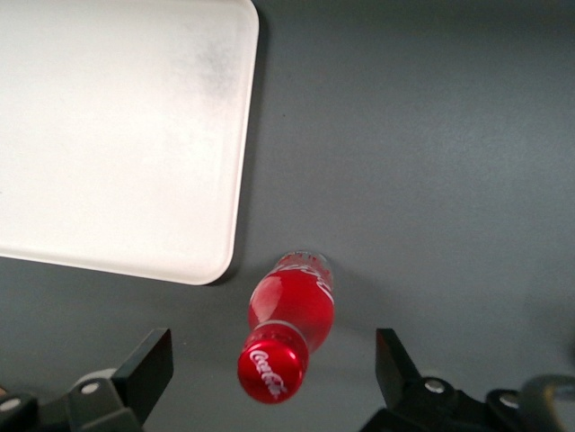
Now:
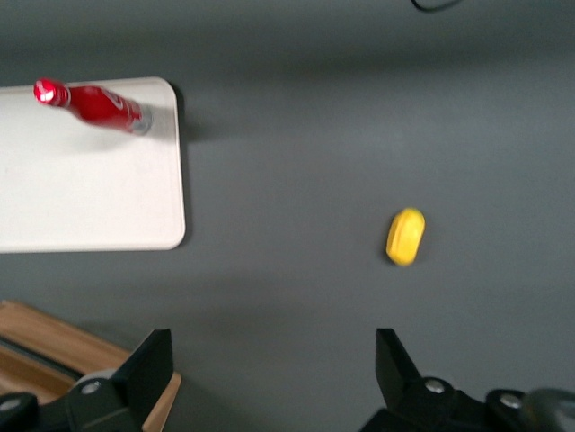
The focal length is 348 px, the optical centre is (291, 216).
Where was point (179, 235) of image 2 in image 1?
[221, 265]
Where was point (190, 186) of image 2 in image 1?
[254, 183]
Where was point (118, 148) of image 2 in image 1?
[141, 99]
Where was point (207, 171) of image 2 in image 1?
[289, 161]
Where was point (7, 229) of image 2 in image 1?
out of view
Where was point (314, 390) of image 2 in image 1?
out of view
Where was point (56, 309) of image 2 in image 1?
out of view
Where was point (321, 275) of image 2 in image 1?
[457, 375]
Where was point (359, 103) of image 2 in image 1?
out of view
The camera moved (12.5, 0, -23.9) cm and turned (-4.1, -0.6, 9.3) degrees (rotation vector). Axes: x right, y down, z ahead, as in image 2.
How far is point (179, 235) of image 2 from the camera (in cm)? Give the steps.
In image 1: (221, 265)
Lens distortion: small
Without the rotation = (221, 265) rotated by (4.1, 0.6, -9.3) degrees = (232, 250)
Disparity in x = 232 - 179 = 53 px
Pixels from centre = 232 - 291 = -59 px
Depth = (focal length * move right - pixels from centre * move ahead) / disparity = (348 * 12.5 - (-59) * (-23.9)) / 53 = (4350 - 1410.1) / 53 = 2939.9 / 53 = 55.5 cm
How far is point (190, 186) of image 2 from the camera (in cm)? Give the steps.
In image 1: (254, 183)
Lens distortion: small
Without the rotation = (254, 183) rotated by (4.1, 0.6, -9.3) degrees = (250, 164)
Disparity in x = 250 - 190 = 60 px
Pixels from centre = 250 - 291 = -41 px
Depth = (focal length * move right - pixels from centre * move ahead) / disparity = (348 * 12.5 - (-41) * (-23.9)) / 60 = (4350 - 979.9) / 60 = 3370.1 / 60 = 56.2 cm
